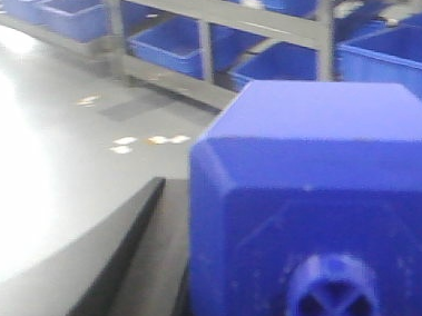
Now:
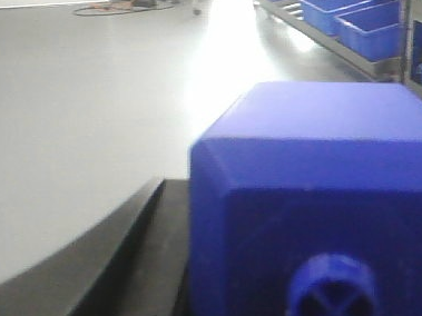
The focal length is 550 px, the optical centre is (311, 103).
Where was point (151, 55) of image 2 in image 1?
hidden
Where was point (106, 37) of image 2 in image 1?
hidden
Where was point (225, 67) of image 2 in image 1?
hidden
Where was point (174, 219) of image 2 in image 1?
[174, 220]
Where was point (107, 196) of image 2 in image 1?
[107, 196]
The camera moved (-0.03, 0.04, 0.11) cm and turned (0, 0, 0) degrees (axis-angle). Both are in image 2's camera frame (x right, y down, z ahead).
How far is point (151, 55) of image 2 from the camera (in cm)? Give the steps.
In image 1: hidden, so can't triangulate
Estimated depth: about 309.2 cm
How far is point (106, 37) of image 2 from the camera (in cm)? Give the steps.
In image 1: hidden, so can't triangulate
Estimated depth: about 334.1 cm
